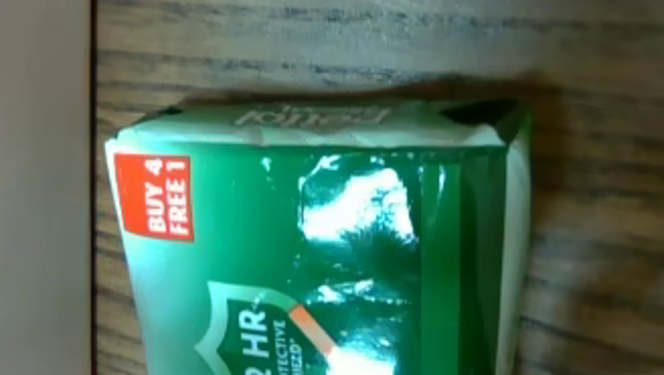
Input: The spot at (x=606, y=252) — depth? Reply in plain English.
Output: It's roughly 10.0 centimeters from the lens.
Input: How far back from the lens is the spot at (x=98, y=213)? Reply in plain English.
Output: It's 12.1 centimeters away.
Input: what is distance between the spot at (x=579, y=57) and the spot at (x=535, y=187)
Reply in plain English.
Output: My estimate is 1.9 centimeters.
